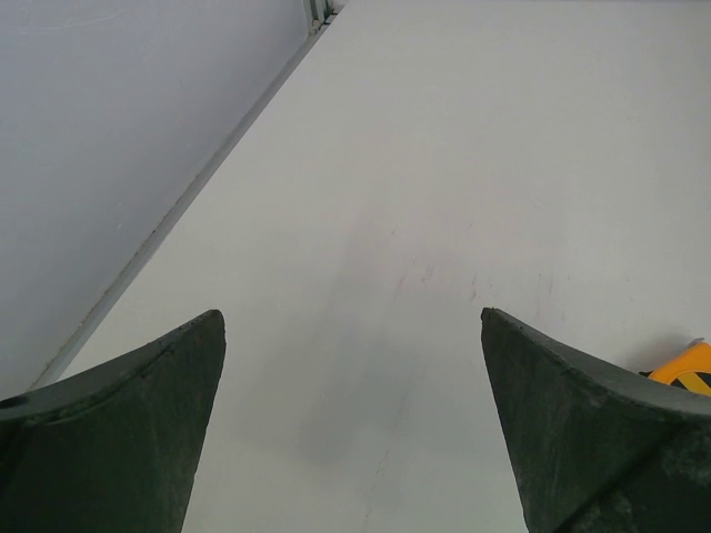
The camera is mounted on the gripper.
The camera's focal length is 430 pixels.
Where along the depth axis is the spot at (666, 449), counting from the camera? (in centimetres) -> Somewhere near 6.1 centimetres.
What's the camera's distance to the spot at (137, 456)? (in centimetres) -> Around 9.0 centimetres.
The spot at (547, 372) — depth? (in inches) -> Roughly 3.9 inches.
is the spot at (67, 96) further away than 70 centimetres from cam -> no
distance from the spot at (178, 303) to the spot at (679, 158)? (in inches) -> approx 15.3 inches
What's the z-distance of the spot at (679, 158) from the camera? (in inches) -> It's roughly 12.9 inches from the lens.
